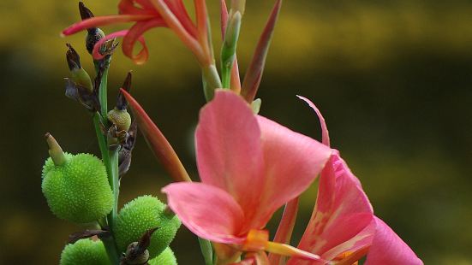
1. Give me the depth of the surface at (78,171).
Roughly 48.2 cm.
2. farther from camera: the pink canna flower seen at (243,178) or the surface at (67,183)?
The surface at (67,183) is more distant.
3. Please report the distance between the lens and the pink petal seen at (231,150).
Somewhere near 41.5 cm.
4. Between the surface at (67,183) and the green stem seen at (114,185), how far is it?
That's roughly 1.9 cm.
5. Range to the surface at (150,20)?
The surface at (150,20) sits about 47.1 cm away.
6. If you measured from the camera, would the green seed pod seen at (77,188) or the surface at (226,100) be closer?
The surface at (226,100), I think.
